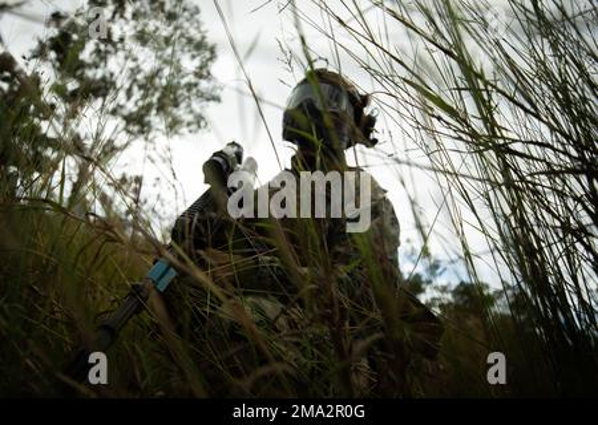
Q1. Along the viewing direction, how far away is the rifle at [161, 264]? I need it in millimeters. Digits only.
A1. 2141

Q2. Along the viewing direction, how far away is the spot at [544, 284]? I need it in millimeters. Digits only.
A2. 1894

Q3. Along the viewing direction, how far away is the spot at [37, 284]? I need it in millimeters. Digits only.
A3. 2208

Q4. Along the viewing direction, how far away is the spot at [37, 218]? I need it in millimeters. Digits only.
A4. 2226

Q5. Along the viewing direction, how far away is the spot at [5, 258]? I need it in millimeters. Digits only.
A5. 2160

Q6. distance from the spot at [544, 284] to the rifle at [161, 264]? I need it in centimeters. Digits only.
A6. 96.6

